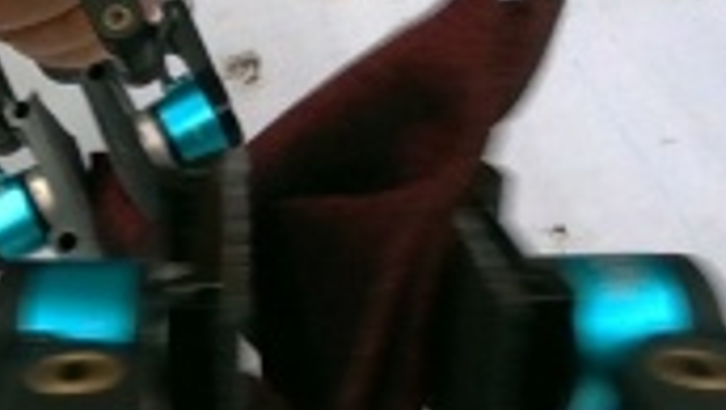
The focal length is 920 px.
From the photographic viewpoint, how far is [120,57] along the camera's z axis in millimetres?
171

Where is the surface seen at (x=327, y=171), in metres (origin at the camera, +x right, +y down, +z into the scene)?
(-0.005, -0.004, 0.117)

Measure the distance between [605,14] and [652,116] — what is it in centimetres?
6.3

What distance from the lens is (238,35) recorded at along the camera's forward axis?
1.374 feet

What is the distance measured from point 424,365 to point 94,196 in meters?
0.087

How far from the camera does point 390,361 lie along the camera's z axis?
0.097 metres

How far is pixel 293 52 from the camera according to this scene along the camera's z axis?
1.333 ft

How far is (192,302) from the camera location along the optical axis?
0.076m

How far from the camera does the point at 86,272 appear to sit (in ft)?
0.259

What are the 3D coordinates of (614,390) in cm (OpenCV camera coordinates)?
(1.9, 1.5, 7.6)

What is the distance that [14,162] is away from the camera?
183mm

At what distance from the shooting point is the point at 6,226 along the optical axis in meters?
0.158

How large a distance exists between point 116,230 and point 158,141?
0.018 metres

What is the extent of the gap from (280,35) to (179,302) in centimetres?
35.0

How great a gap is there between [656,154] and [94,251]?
0.241 meters

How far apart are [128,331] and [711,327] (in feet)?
0.157

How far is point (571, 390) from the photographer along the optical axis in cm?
8.3

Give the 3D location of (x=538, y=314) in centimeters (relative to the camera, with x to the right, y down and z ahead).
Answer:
(1.4, 0.9, 8.1)
